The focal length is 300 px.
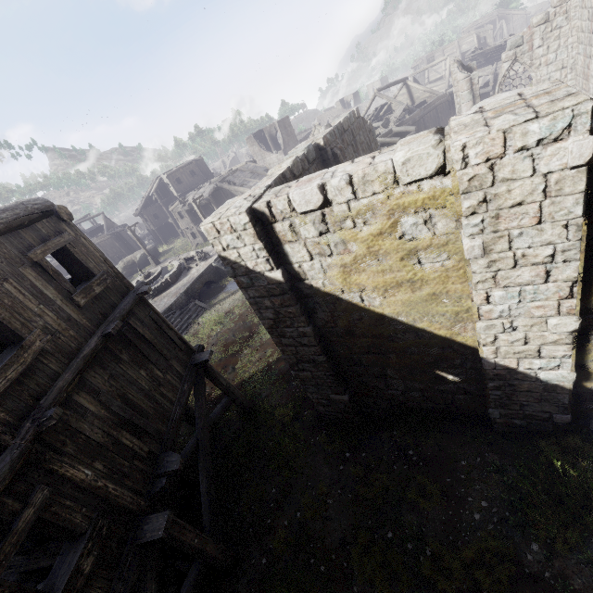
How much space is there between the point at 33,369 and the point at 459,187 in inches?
294

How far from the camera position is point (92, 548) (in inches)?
191

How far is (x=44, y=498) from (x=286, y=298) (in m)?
5.19

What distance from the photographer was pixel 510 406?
622 centimetres

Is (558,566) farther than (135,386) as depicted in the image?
No

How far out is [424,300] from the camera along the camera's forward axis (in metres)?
5.61

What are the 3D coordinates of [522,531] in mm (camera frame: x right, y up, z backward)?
(4057, -4224, -5332)

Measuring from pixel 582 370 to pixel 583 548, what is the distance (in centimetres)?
282

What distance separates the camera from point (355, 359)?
24.7ft

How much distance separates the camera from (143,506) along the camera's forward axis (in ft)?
19.5

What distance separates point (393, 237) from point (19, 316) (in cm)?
682

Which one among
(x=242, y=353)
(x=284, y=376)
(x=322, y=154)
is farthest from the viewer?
(x=242, y=353)

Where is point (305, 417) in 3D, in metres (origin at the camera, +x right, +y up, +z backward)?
(0.31, -4.22, -10.35)

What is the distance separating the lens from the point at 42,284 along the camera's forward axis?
599cm

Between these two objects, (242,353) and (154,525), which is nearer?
(154,525)

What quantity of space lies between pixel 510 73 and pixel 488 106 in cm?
4279

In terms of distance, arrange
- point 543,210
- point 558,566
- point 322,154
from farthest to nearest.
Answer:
point 322,154
point 558,566
point 543,210

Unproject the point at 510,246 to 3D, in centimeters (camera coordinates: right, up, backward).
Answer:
(301, 71, -418)

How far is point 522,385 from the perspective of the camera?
5.76 m

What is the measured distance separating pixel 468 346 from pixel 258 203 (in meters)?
5.04

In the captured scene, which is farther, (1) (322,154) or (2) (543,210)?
(1) (322,154)

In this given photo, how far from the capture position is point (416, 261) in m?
5.21

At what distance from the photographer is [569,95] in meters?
3.26
